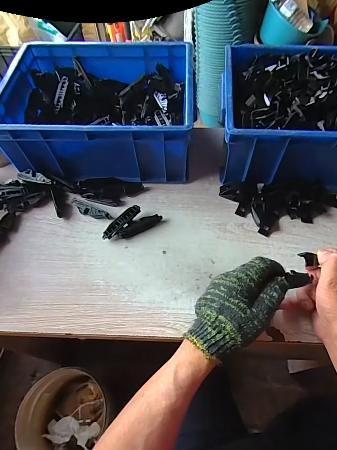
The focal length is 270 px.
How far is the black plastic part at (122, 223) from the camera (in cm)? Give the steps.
Endpoints: (102, 238), (139, 206)
Actual size ≈ 8.5 cm
Size in the image = √((139 − 102)² + (238 − 206)²) = 49 px
Depth = focal length × actual size ÷ size in the image = 270 × 8.5 ÷ 49 = 46.8 cm
